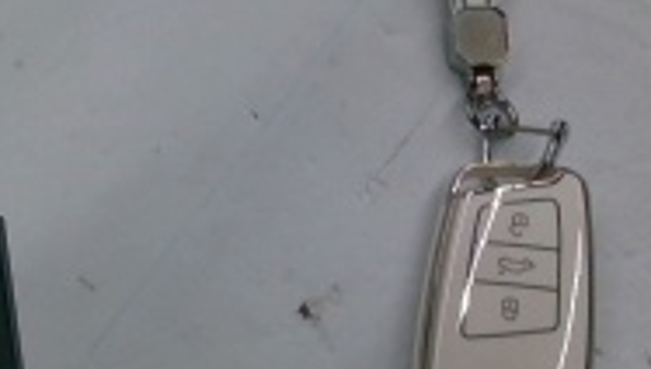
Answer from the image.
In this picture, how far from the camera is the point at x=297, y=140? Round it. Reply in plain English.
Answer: Estimated at 8 inches.
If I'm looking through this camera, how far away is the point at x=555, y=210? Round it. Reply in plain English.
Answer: About 7 inches from the camera.
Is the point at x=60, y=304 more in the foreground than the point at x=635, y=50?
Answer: yes
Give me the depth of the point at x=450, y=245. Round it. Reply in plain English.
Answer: 7 inches or so.
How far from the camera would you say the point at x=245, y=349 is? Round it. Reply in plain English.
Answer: It's about 7 inches away.
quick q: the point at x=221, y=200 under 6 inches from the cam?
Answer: no
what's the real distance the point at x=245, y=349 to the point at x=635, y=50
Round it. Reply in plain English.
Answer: 6 inches
